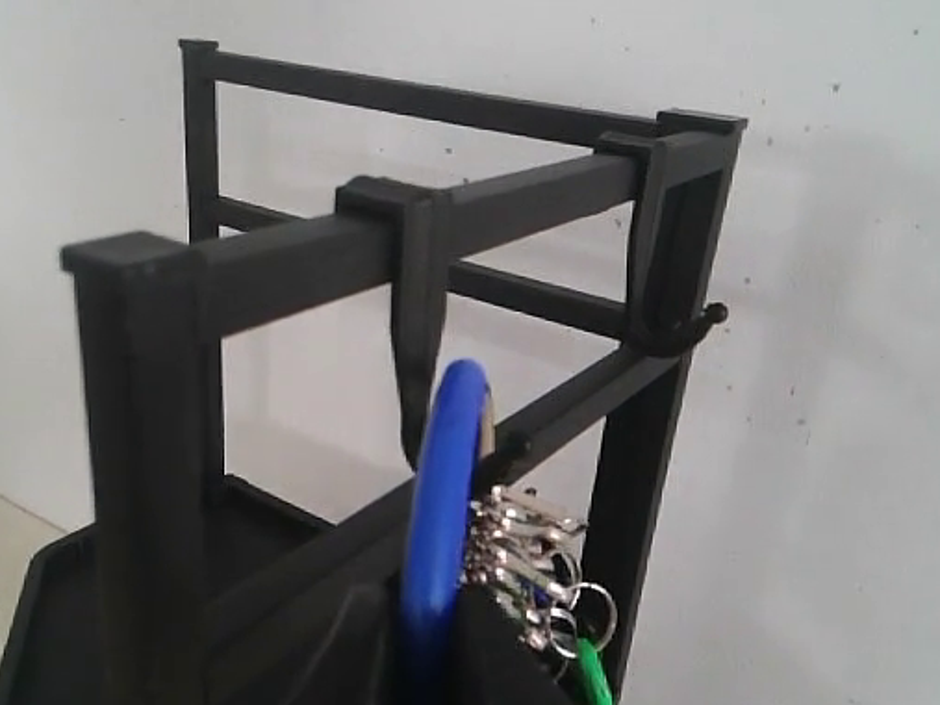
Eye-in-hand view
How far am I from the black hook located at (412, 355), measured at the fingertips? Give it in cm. Estimated at 5.0 cm.
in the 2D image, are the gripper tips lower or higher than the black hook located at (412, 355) The gripper tips are lower in the 2D image.
